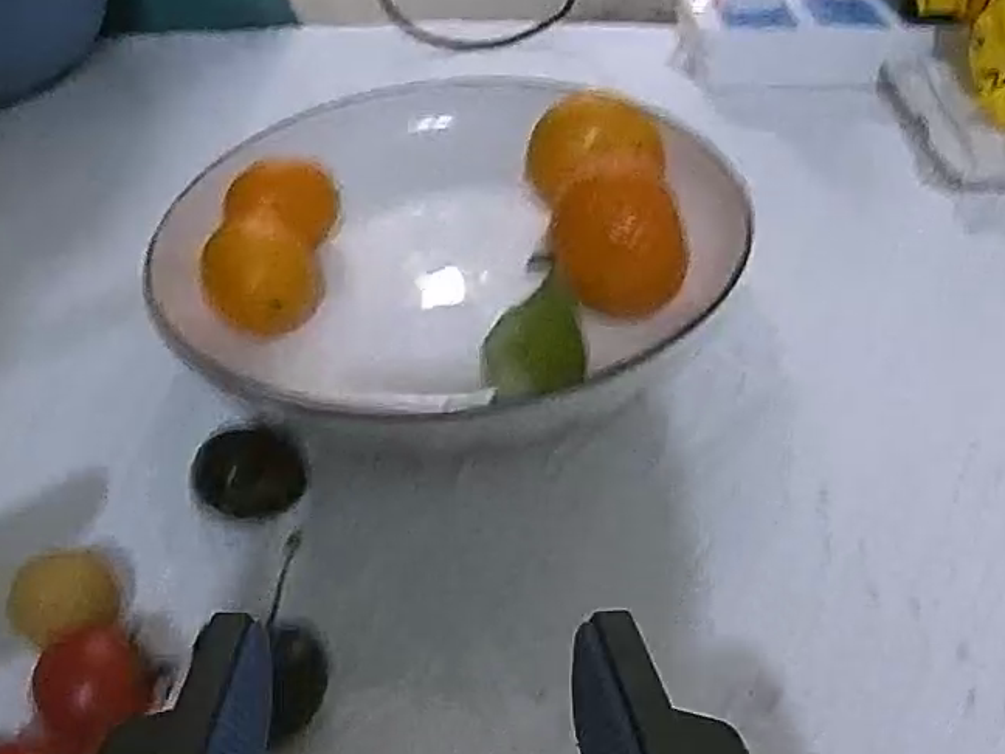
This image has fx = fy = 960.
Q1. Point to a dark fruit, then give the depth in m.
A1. (252,467), 0.228 m

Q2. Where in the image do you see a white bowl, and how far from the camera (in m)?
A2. (721,188), 0.274 m

